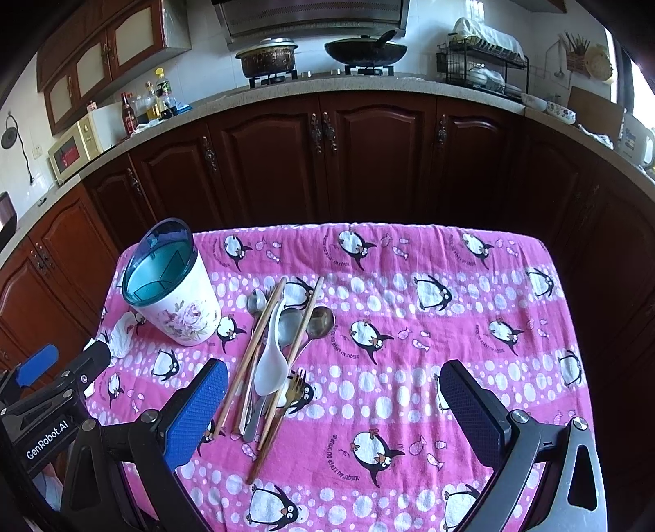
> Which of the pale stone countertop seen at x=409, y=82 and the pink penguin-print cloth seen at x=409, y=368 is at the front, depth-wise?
the pink penguin-print cloth
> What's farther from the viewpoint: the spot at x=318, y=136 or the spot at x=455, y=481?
the spot at x=318, y=136
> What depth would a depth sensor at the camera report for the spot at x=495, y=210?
approx. 92.8 cm
